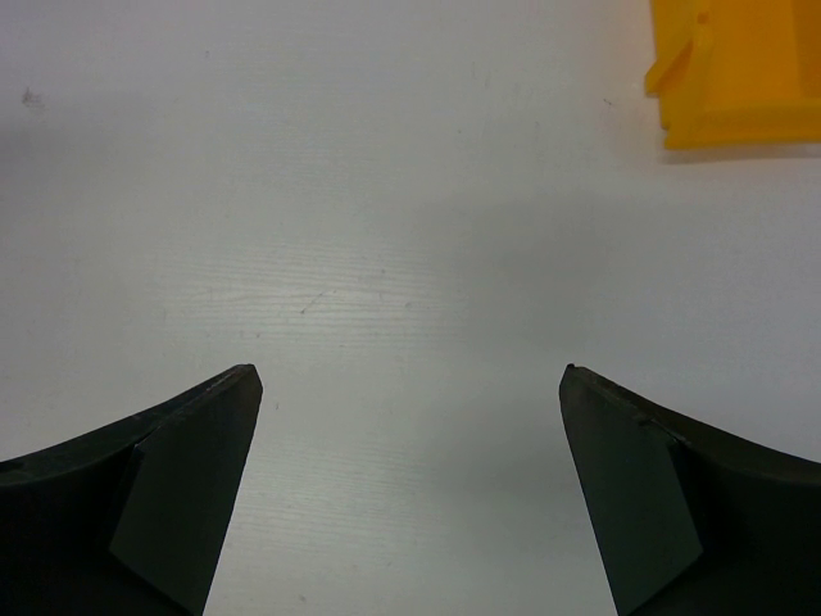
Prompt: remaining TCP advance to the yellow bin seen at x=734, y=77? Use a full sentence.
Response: To be level with the yellow bin, the gripper must still advance 27.4 cm.

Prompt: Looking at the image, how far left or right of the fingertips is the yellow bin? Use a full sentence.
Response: For the fingers to line up with the yellow bin, the hand should shift 23.1 cm right.

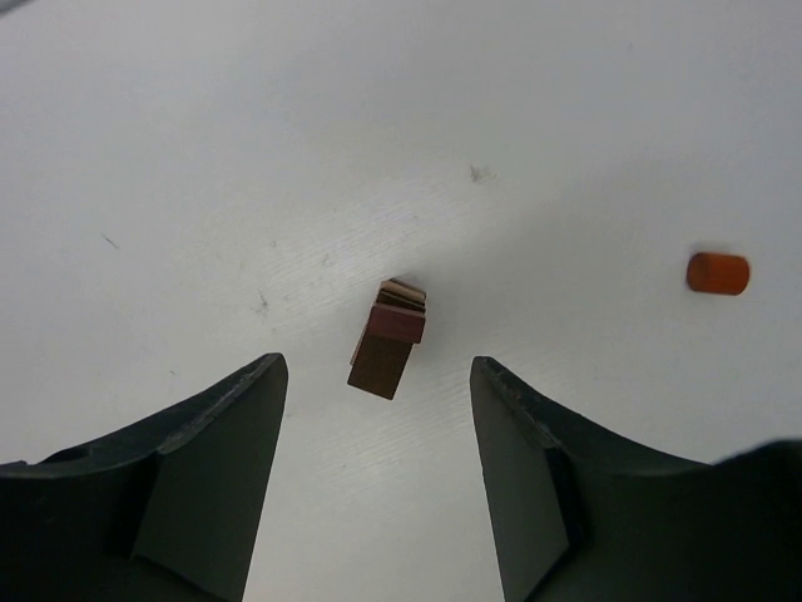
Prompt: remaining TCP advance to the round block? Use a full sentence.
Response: To be level with the round block, the gripper must still advance 15.3 cm.

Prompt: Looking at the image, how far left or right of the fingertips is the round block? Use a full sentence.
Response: For the fingers to line up with the round block, the hand should shift 22.6 cm right.

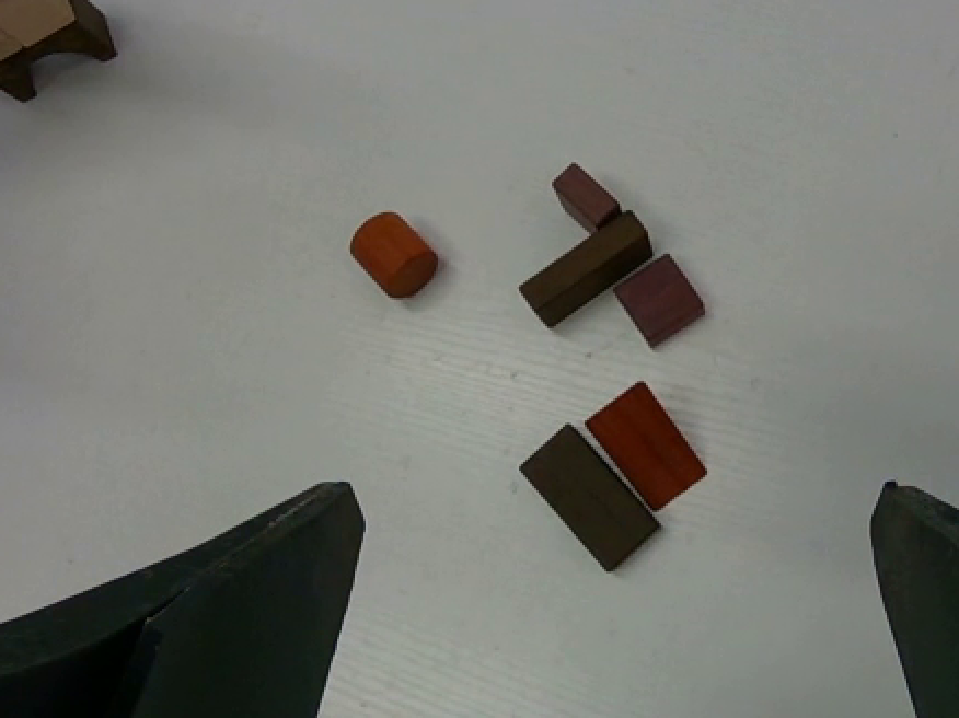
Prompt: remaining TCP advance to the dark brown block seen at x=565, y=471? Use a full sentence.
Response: To be level with the dark brown block seen at x=565, y=471, the gripper must still advance 13.0 cm.

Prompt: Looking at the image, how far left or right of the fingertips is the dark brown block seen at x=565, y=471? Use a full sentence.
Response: For the fingers to line up with the dark brown block seen at x=565, y=471, the hand should shift 2.0 cm left.

